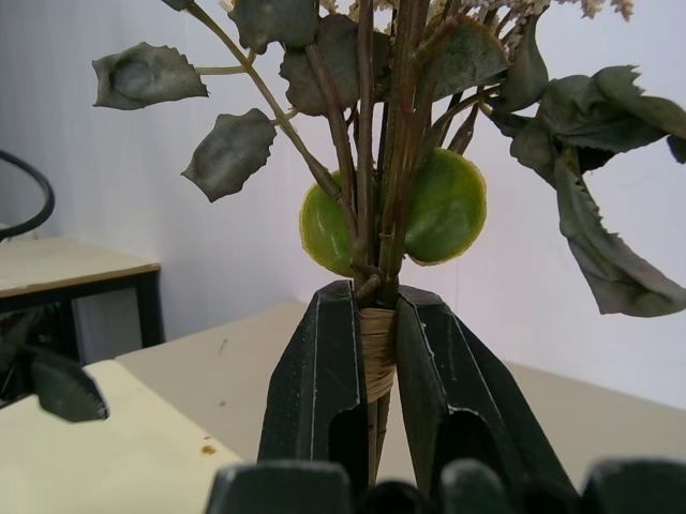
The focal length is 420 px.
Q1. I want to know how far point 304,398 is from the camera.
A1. 6.1cm

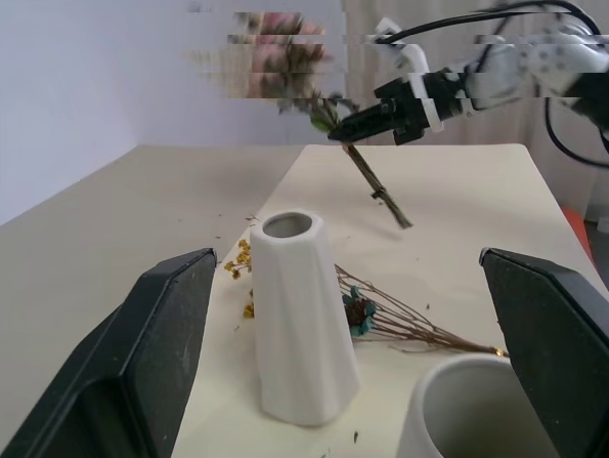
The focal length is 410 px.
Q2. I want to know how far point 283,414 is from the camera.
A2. 26.5cm

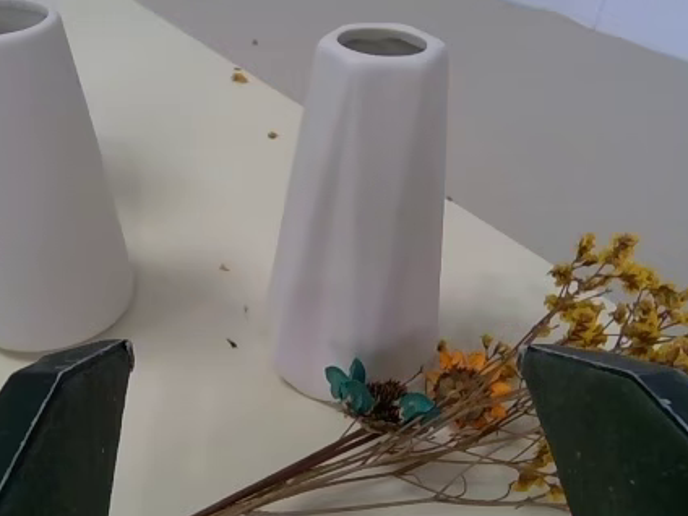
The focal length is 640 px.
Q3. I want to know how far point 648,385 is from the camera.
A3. 7.7cm

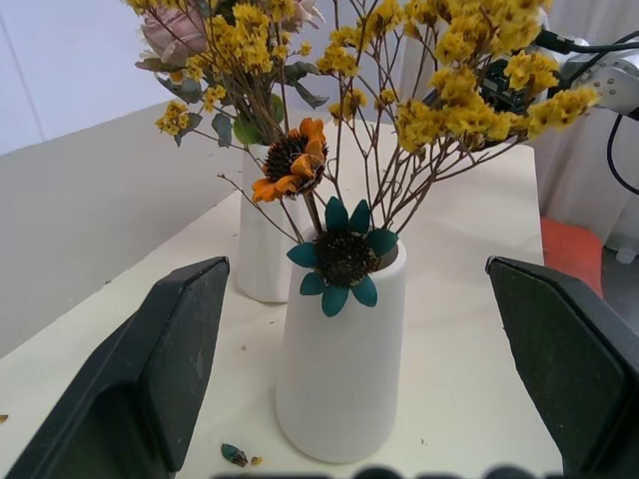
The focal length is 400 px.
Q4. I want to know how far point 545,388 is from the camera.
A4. 7.7cm

